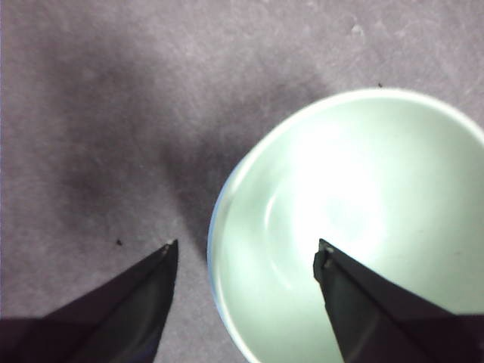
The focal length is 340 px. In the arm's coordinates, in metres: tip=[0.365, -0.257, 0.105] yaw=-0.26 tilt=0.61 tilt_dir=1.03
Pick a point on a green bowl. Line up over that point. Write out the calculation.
Green bowl: pixel (363, 227)
Going straight down, the gripper lands at: (229, 253)
Offset right in the picture ~ 0.094 m
Offset up in the picture ~ 0.018 m
Picture right, in the arm's axes = (cos(yaw), sin(yaw)) = (cos(-0.26), sin(-0.26)) = (0.966, -0.257)
Picture up, in the arm's axes = (-sin(yaw), cos(yaw)) = (0.257, 0.966)
Move = offset right * picture right + offset up * picture up = 0.094 * (0.966, -0.257) + 0.018 * (0.257, 0.966) = (0.095, -0.007) m
Target = tip + move = (0.365, -0.257) + (0.095, -0.007) = (0.460, -0.264) m
Length of the move = sqrt(0.095**2 + (-0.007)**2) = 0.095 m
Already lined up (within 0.02 m)? 0.095 >= 0.02, so no
